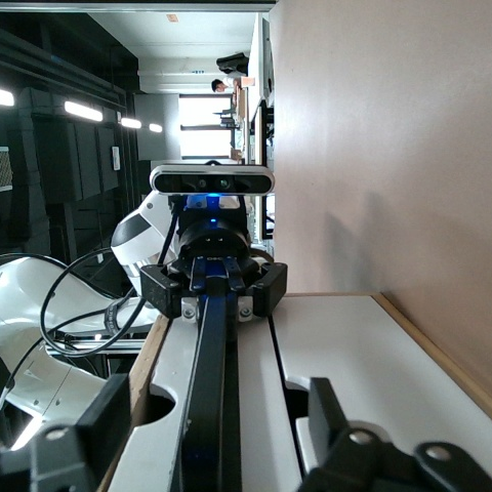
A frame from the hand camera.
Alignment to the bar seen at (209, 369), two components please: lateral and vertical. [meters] left: 0.006 and up: 0.002
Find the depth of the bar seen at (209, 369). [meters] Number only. 0.182
